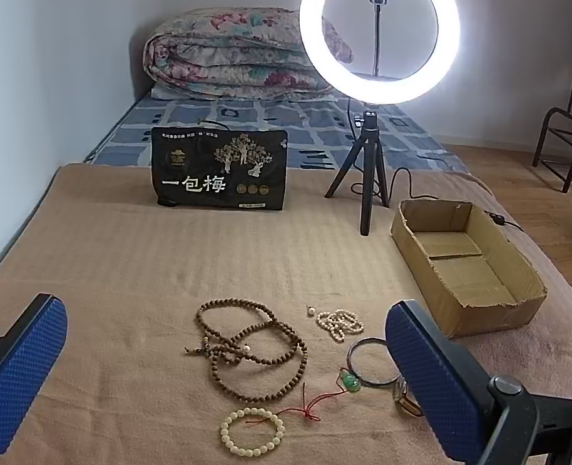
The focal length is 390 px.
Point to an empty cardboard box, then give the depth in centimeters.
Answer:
(465, 265), 59.1 centimeters

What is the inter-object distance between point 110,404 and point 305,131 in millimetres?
916

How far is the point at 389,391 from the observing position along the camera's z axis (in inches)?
15.83

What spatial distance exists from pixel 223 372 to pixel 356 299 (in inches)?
8.32

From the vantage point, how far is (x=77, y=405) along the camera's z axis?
0.333m

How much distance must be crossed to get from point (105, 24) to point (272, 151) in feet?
2.228

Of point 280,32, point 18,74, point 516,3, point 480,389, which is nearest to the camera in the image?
point 480,389

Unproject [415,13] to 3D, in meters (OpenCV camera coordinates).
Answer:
(0.695, -1.059, 1.636)

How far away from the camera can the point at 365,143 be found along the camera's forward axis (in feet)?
2.094

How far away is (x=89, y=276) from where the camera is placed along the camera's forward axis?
0.494 metres

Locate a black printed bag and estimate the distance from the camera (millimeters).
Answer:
(219, 178), 657 millimeters

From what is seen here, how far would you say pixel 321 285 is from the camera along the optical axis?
0.542 metres

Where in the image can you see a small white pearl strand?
(340, 321)

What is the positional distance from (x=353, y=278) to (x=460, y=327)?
17.9cm

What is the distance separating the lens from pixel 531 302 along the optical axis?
0.441 meters

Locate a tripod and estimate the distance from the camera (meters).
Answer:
(377,46), 0.550 meters

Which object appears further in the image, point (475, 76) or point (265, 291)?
point (475, 76)

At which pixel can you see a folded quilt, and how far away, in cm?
[233,56], 122.8 cm

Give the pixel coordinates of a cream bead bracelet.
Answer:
[252,431]

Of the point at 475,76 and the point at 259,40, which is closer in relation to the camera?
the point at 259,40

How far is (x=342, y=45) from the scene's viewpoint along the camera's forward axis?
4.127 ft

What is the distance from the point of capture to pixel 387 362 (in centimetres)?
43.6

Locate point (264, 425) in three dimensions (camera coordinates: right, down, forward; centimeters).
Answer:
(-1.5, 19.7, 35.9)
